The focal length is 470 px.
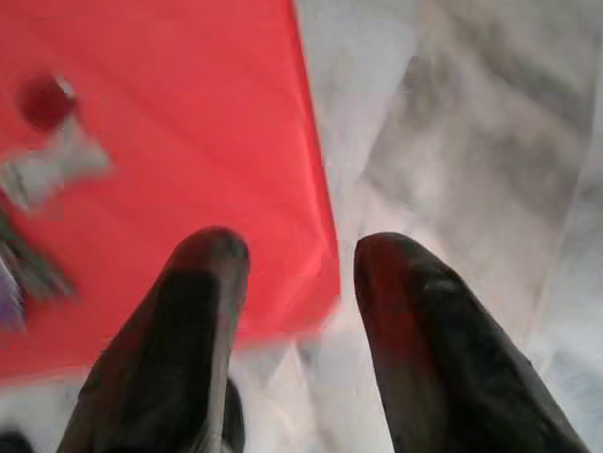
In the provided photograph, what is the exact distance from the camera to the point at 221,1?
247 mm

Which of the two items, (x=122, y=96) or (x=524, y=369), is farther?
(x=122, y=96)

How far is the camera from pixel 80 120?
0.227 metres

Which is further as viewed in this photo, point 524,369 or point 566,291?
point 566,291

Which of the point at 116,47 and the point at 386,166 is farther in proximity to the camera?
the point at 386,166

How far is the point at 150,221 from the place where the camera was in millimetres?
222

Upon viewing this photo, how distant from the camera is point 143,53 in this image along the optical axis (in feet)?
0.779

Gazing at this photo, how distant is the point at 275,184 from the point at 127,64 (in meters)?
0.100

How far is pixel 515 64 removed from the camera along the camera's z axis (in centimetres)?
78.0

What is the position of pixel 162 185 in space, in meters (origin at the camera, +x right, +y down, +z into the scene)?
(-0.069, -0.020, 0.226)

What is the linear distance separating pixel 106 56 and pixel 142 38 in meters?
0.021

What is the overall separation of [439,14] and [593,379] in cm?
61.8

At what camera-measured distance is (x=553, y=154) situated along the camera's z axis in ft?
2.473

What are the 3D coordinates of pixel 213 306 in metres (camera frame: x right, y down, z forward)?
(-0.013, 0.012, 0.067)

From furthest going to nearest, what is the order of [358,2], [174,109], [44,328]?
[358,2] → [174,109] → [44,328]

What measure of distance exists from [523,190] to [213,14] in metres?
0.632

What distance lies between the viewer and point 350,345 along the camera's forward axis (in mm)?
671

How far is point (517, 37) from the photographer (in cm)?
79.4

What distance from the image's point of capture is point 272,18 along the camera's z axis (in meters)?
0.248

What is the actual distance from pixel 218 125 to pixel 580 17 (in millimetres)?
869

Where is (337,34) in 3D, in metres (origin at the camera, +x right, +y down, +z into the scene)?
(0.058, -0.310, 0.743)

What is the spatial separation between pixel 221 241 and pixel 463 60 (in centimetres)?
78.3

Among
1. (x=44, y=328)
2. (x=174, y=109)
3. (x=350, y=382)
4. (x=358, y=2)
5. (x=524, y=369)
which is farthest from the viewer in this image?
(x=358, y=2)
